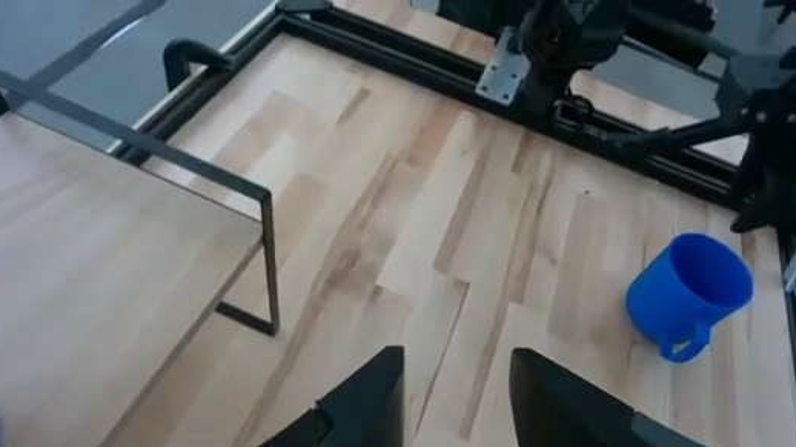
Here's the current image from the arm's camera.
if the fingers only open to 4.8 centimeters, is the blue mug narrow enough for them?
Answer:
No.
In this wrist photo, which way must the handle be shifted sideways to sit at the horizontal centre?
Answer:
Left.
